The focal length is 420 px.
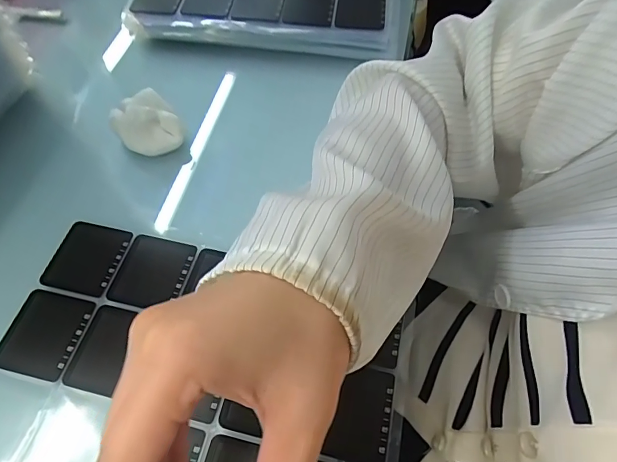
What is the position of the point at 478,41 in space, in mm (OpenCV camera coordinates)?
(109, -121, 267)

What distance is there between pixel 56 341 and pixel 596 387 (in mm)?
329

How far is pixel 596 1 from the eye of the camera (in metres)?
0.22

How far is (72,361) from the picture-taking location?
10.84 inches

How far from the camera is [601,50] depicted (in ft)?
0.72

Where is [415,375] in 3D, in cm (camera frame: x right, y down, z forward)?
(9.3, 12.5, 36.1)

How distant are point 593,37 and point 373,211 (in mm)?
161

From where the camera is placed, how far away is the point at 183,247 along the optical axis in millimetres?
317

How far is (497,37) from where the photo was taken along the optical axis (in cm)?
26.5

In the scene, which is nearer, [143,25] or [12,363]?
[12,363]

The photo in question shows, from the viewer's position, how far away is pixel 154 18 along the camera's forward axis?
432mm

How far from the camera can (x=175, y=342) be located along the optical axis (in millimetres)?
131

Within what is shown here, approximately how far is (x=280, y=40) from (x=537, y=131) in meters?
0.26

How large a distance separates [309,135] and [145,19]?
230 millimetres

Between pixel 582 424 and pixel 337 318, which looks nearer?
pixel 337 318

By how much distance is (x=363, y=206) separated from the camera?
0.578 ft

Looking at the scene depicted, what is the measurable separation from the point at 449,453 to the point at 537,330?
114 millimetres

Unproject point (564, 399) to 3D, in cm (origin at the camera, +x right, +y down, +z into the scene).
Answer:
(14.4, 9.5, 23.5)

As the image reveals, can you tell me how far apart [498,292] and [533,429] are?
88 mm

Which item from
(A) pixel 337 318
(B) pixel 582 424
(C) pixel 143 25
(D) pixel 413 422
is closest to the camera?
(A) pixel 337 318

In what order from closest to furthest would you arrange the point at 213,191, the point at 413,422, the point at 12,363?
1. the point at 12,363
2. the point at 413,422
3. the point at 213,191

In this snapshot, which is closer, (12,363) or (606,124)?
(606,124)

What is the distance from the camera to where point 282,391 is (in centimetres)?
14.4
